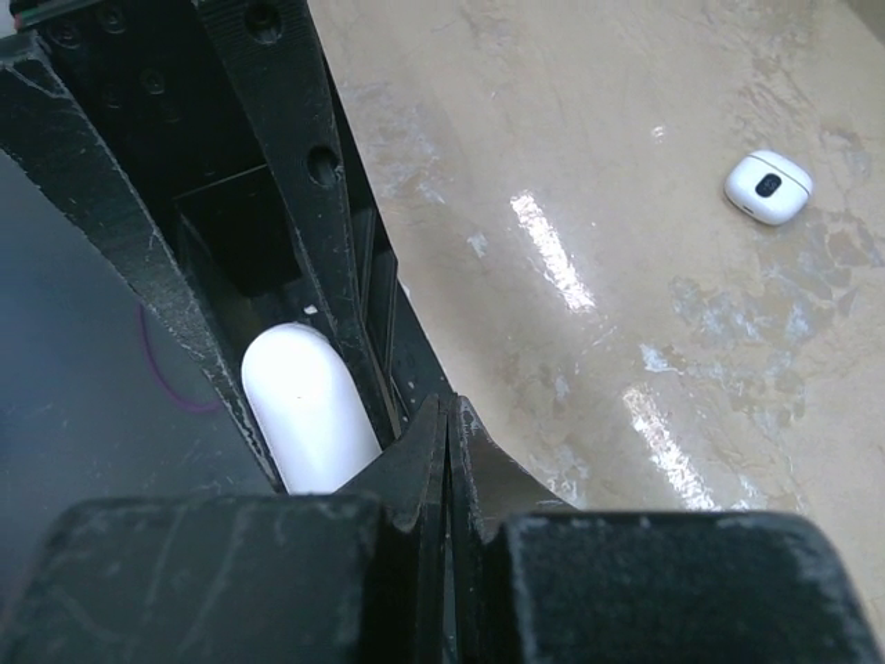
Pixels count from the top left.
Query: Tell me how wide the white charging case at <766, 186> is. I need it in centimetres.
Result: Approximately 5.2 centimetres.
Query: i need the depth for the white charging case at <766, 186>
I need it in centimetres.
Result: Roughly 37.9 centimetres from the viewpoint.
